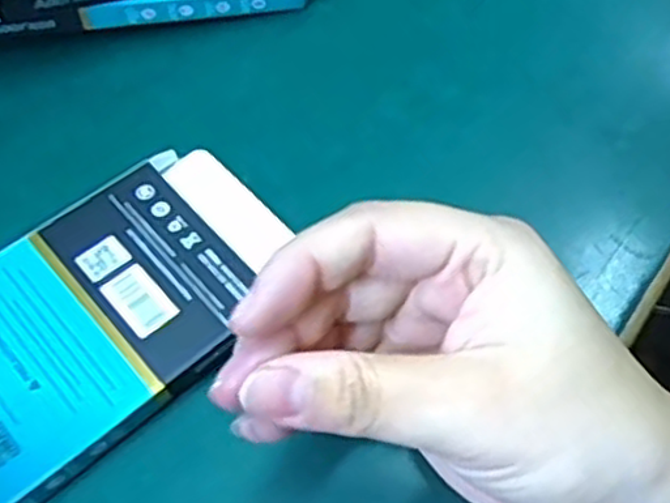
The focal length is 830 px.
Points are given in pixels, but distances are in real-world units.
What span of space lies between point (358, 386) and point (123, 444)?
0.340ft

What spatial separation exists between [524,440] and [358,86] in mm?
187

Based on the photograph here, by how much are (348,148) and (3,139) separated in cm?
13.2

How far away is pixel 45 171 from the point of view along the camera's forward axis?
1.086 feet

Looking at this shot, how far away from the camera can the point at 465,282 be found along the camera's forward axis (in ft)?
0.700

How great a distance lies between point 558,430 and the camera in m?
0.197

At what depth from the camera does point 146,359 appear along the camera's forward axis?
0.899 feet

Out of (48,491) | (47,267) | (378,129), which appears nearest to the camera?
(48,491)

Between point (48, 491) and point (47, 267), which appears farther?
point (47, 267)

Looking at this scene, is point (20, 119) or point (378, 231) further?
point (20, 119)

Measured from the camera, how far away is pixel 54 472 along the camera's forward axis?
0.853ft

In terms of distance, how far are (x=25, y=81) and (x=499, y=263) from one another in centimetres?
23.0

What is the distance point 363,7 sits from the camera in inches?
14.34

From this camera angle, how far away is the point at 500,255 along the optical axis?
21.1cm

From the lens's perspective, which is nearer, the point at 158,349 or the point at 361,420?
the point at 361,420

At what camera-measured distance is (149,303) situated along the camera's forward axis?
284 mm

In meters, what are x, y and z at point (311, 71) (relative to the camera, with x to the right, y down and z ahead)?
(-0.009, -0.074, 0.347)

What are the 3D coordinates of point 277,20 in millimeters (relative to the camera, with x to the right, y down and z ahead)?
(-23, -98, 361)

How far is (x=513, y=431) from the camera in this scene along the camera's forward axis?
19.5 centimetres

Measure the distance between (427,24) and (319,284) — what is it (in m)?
0.189

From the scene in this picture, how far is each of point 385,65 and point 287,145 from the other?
0.057 metres

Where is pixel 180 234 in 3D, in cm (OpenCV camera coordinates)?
(-5.2, -0.6, 29.7)

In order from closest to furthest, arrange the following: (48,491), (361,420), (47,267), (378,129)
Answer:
(361,420), (48,491), (47,267), (378,129)
